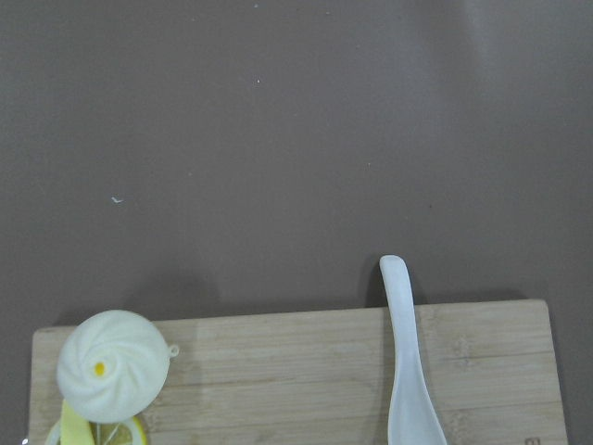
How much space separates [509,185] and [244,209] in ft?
0.645

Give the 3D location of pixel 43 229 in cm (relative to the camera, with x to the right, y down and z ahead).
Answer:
(-17.2, 0.3, 29.1)

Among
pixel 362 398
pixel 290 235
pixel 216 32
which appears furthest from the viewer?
pixel 216 32

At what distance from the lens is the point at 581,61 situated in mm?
344

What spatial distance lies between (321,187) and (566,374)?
21.4 cm

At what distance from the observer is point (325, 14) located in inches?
13.17

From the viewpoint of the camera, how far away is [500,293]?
30.6cm

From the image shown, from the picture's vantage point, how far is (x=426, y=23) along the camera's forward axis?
0.339 metres

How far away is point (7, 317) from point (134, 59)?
198mm

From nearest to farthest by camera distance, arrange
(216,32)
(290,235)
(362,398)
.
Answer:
(362,398) < (290,235) < (216,32)

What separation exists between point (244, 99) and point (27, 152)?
6.13 inches

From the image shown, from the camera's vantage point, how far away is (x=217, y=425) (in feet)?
0.862

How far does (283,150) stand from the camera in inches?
12.32

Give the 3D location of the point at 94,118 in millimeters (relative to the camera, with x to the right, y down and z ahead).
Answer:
(-144, -76, 307)

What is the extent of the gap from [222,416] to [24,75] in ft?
0.900

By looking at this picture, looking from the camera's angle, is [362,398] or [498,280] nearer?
[362,398]

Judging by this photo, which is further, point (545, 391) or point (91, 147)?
point (91, 147)

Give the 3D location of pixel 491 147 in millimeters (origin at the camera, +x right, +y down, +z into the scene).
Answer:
(147, -58, 325)

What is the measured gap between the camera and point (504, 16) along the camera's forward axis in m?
0.346

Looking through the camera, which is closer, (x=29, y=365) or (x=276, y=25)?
(x=29, y=365)

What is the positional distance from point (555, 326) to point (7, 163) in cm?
40.0

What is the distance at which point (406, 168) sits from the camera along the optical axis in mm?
317

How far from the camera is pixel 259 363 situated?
10.66 inches
